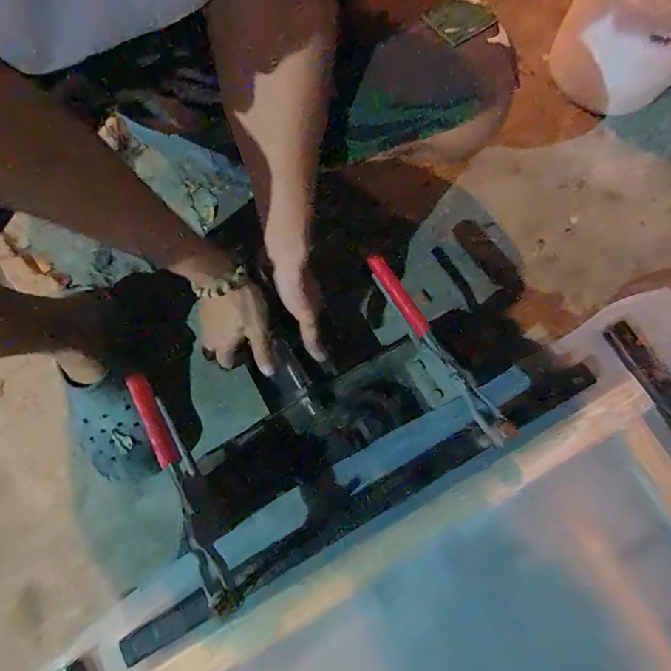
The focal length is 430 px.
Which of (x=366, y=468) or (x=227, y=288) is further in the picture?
(x=366, y=468)

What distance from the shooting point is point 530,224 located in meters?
0.677

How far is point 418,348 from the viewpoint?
0.521m

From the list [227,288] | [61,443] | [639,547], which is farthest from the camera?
[61,443]

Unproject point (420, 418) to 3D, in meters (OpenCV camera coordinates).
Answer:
(0.102, 0.100, 0.520)

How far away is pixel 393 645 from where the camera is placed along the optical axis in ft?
1.623

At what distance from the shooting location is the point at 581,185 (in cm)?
67.7

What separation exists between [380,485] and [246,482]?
0.157 m

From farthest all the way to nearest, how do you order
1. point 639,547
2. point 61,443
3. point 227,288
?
point 61,443, point 639,547, point 227,288

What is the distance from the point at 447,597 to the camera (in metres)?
0.506

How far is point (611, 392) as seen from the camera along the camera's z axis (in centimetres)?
50.9

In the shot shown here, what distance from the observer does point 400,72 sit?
38.8 centimetres

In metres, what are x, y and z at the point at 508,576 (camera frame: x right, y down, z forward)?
(0.200, 0.280, 0.502)

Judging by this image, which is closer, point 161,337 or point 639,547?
point 639,547

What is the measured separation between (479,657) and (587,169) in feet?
2.267

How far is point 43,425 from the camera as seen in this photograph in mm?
606

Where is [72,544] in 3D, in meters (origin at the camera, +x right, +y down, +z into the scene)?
(-0.348, 0.275, 0.571)

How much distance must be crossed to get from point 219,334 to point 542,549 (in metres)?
0.451

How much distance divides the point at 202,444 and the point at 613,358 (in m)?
0.536

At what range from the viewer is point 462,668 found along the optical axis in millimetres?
480

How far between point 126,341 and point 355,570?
0.408 meters

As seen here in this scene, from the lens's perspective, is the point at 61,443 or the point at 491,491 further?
the point at 61,443

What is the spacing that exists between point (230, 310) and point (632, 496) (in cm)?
50.6
